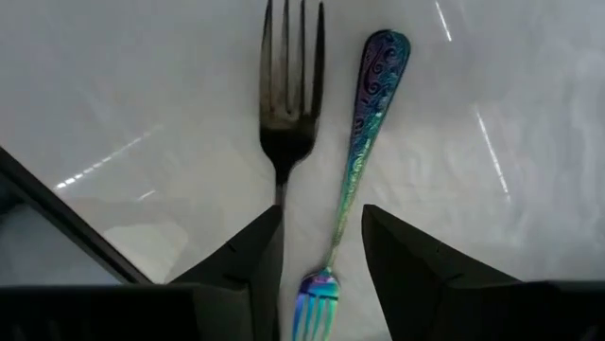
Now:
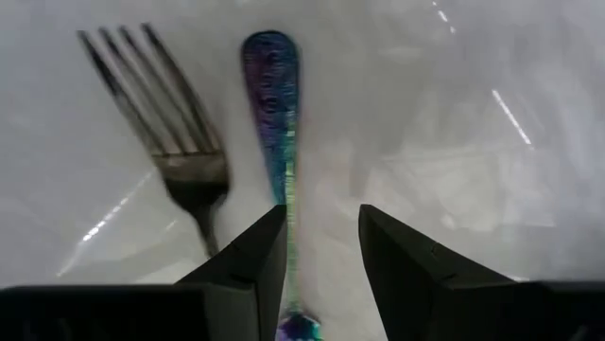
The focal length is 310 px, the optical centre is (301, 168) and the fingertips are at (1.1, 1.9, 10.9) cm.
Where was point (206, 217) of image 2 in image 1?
[286, 171]
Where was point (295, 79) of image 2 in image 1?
[400, 72]
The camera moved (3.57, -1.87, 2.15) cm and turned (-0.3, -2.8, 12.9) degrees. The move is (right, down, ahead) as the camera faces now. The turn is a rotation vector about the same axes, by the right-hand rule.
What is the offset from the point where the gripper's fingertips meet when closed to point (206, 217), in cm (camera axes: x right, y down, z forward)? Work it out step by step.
Same point in image 1: (286, 171)
Lens distortion: small
With the camera's turn undone = (286, 171) rotated by (0.3, 2.8, -12.9) degrees = (302, 171)
Parallax in x = 302 - 206 = 96 px
Pixels from centre = 302 - 301 = 1 px
Depth = (focal length × move right - pixels from centre × move ahead) / parallax = (310 × 3.57 - 1 × 2.15) / 96 = (1106.7 - 2.15) / 96 = 1104.55 / 96 = 11.5 cm
Right of the camera = (x - centre x) × depth / focal length = (206 - 301) × 11.5 / 310 = -3.5 cm
Down from the camera = (y - centre y) × depth / focal length = (217 - 168) × 11.5 / 310 = 1.8 cm
Offset = (right, down, depth) - fingertips = (-3.5, 1.8, 11.5) - (1.1, 1.9, 10.9) = (-4.6, -0.1, 0.6) cm
Is that point where the fingertips would close? maybe
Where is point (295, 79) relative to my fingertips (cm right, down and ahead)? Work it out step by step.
Same point in image 1: (400, 72)
Lens distortion: small
With the camera's turn undone = (400, 72) rotated by (0.3, 2.8, -12.9) degrees = (392, 47)
Parallax in x = 392 - 295 = 97 px
Pixels from centre = 392 - 301 = 91 px
Depth = (focal length × move right - pixels from centre × move ahead) / parallax = (310 × 3.57 - 91 × 2.15) / 97 = (1106.7 - 195.65) / 97 = 911.05 / 97 = 9.4 cm
Right of the camera = (x - centre x) × depth / focal length = (295 - 301) × 9.4 / 310 = -0.2 cm
Down from the camera = (y - centre y) × depth / focal length = (79 - 168) × 9.4 / 310 = -2.7 cm
Offset = (right, down, depth) - fingertips = (-0.2, -2.7, 9.4) - (1.1, 1.9, 10.9) = (-1.3, -4.6, -1.5) cm
Is that point where the fingertips would close? no
